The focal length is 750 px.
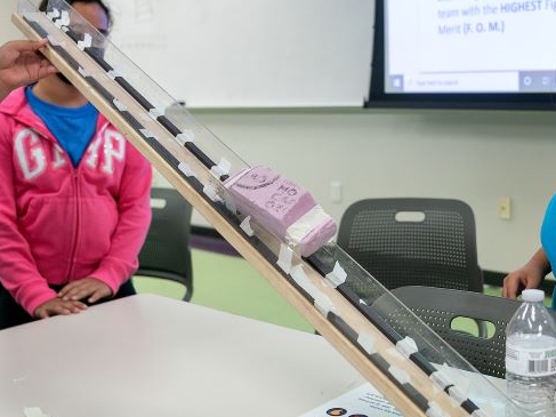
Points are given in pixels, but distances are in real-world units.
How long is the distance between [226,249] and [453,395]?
14.8 ft

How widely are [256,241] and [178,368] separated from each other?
0.46 metres

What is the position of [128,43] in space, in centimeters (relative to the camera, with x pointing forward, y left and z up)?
(639, 129, 142)

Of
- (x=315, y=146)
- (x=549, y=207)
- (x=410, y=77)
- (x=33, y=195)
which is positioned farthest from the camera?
(x=315, y=146)

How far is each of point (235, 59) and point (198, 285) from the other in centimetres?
175

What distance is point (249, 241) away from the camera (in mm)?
1177

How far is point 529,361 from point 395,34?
331cm

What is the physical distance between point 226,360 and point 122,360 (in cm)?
22

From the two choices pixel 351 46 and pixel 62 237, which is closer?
pixel 62 237

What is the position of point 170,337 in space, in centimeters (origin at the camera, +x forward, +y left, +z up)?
(169, 24, -29)

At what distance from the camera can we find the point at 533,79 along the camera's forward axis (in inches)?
143

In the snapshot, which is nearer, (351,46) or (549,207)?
(549,207)

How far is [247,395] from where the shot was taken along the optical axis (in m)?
1.37

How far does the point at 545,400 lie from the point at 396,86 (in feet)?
10.4

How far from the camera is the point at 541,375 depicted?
3.59 ft

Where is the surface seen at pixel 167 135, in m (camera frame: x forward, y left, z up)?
(1.34, 0.20, 0.13)

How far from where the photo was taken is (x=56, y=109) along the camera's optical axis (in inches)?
77.4

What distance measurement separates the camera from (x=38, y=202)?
196 centimetres

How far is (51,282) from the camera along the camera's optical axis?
2.05 metres

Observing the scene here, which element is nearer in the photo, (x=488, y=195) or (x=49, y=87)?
(x=49, y=87)

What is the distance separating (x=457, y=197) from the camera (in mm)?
4327

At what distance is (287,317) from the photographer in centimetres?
389

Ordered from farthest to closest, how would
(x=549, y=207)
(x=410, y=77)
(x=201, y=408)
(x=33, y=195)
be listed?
(x=410, y=77) > (x=33, y=195) > (x=549, y=207) > (x=201, y=408)
